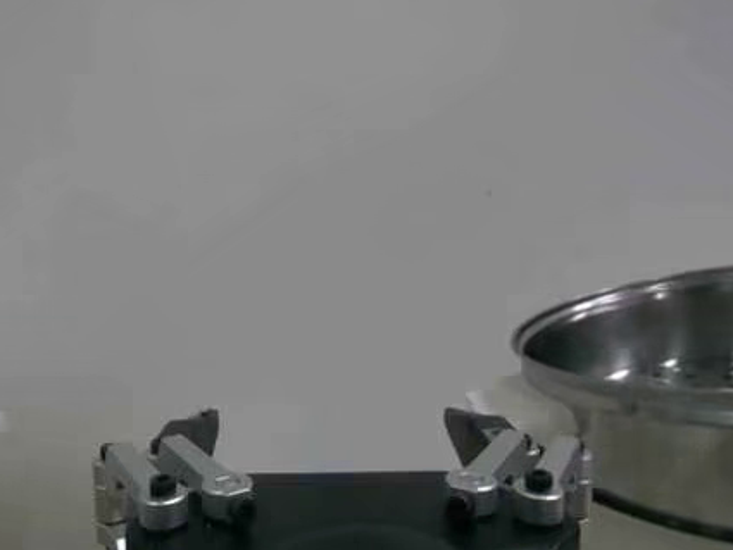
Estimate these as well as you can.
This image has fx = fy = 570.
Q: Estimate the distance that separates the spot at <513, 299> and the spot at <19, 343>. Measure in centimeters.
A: roughly 56.5 cm
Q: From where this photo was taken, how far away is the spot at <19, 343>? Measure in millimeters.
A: roughly 597 mm
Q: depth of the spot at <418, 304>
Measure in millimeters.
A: roughly 659 mm
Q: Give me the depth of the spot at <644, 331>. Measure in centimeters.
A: roughly 49.7 cm
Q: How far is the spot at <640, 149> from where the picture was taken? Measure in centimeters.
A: roughly 66.7 cm
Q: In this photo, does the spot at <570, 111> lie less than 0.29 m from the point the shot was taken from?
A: no
